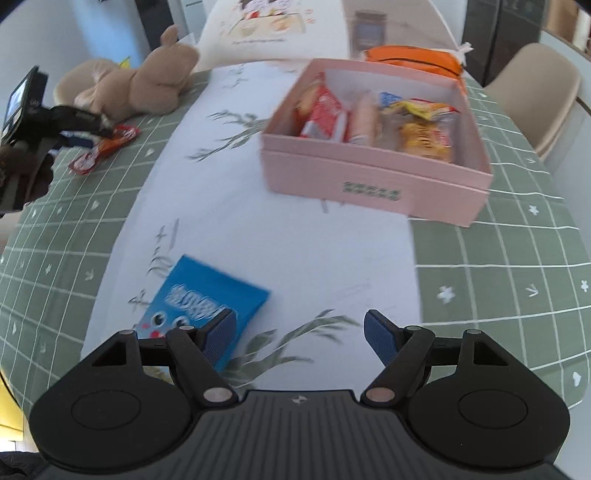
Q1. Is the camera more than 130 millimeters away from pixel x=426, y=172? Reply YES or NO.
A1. YES

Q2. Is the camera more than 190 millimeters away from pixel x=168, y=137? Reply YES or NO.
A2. YES

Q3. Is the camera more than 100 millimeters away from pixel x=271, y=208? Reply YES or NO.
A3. YES

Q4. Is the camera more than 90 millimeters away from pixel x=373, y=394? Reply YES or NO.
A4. NO

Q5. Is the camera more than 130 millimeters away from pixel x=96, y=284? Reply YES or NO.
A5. YES

